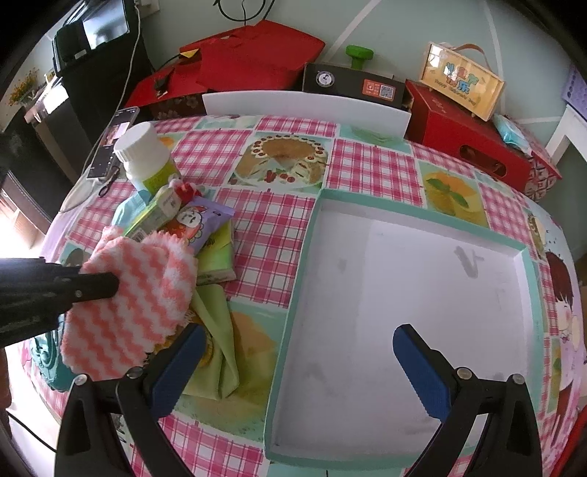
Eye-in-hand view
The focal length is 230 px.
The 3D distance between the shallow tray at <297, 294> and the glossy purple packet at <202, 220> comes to ninety-eight millimetres.
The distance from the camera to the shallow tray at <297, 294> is one hundred seventy-four millimetres.
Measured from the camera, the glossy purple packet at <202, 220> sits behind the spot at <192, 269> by twenty-four millimetres.
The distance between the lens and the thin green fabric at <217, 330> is one hundred fifty-three millimetres.
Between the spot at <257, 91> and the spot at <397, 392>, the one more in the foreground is the spot at <397, 392>.
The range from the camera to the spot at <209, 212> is one hundred eighty millimetres.
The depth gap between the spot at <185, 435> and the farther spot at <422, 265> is seventy millimetres.
